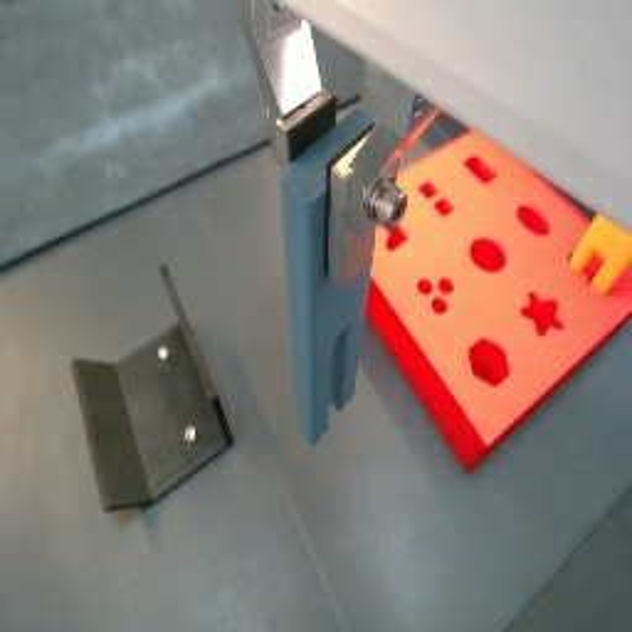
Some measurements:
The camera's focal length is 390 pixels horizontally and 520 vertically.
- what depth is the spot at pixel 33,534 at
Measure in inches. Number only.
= 12.8
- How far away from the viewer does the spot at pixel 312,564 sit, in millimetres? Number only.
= 311
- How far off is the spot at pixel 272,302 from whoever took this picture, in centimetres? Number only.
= 42.7
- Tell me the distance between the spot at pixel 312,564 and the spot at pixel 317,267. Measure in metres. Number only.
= 0.229
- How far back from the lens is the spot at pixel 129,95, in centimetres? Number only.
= 48.2
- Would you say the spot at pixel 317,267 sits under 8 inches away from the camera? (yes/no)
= Yes
